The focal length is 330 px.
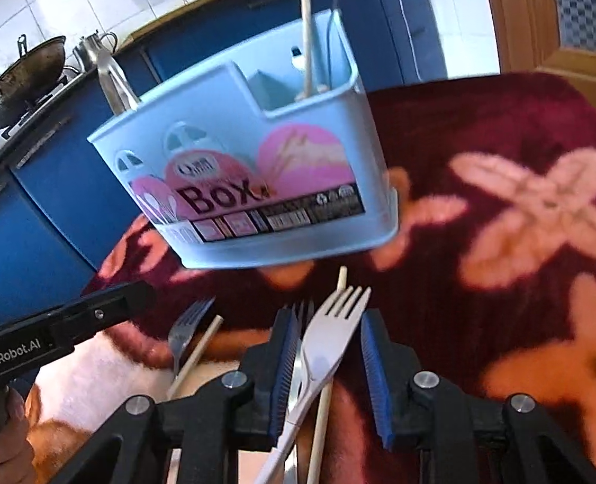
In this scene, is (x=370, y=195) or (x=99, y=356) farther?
(x=99, y=356)

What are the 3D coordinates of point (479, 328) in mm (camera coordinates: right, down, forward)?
(85, 42, 133)

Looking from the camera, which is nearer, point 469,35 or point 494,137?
point 494,137

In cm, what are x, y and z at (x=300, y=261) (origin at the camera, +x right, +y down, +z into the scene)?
(0.2, 1.3, 22.2)

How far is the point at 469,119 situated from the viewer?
265 millimetres

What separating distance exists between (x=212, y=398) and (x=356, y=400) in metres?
0.085

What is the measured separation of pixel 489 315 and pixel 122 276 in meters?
0.331

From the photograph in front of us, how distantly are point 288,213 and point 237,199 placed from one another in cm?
3.3

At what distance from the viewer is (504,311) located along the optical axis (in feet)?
0.435

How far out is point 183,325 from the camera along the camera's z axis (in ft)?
0.674

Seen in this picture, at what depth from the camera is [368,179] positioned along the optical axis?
0.591 feet

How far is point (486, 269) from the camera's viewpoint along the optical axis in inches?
6.11

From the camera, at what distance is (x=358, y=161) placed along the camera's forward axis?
17.1 centimetres

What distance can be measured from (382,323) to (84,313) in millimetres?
136

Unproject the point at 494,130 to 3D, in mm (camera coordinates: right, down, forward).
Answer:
(174, -100, 240)

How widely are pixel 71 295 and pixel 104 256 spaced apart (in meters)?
0.132

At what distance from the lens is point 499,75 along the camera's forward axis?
12.17 inches

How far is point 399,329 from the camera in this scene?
15.3cm

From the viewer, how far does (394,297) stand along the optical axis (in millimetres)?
169

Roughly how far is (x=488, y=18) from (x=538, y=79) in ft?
3.789

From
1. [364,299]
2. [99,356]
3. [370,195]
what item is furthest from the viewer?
[99,356]

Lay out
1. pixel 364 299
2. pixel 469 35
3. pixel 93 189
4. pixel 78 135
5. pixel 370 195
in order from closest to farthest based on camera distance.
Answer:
pixel 364 299, pixel 370 195, pixel 78 135, pixel 93 189, pixel 469 35
